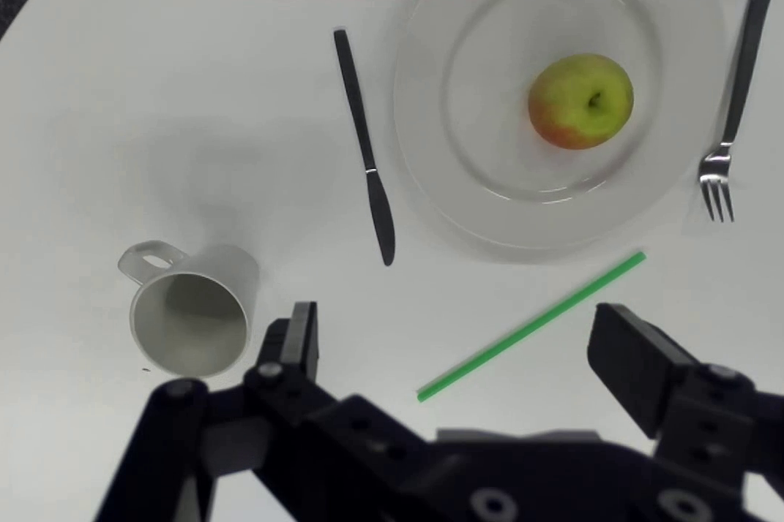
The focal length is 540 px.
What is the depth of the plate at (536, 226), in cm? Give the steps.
Actual span: about 25.4 cm
Opposite edges: (394, 125), (714, 125)
Apparent span = 714 - 394 = 320 px
Depth = focal length * actual span / apparent span = 540 * 25.4 / 320 = 42.9 cm
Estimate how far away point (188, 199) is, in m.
0.454
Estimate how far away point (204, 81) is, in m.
0.424
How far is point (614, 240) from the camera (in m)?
0.469
